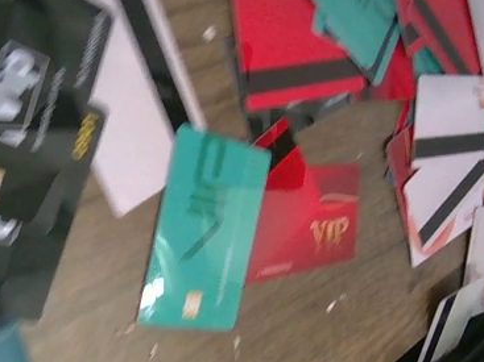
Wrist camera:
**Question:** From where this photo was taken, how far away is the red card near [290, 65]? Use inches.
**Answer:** 9.6 in.

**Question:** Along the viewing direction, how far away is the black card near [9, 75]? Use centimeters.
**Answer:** 17.4 cm.

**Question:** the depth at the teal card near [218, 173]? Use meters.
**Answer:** 0.229 m.

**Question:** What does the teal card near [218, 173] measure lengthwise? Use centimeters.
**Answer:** 8.6 cm.

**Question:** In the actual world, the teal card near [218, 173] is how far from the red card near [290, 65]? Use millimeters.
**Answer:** 65 mm.

